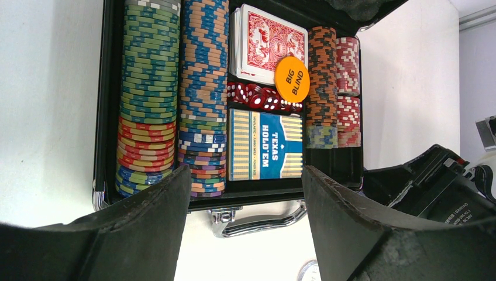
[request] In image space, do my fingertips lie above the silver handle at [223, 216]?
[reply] Yes.
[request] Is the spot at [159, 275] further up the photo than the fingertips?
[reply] No.
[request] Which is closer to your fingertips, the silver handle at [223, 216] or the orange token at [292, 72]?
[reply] It's the silver handle.
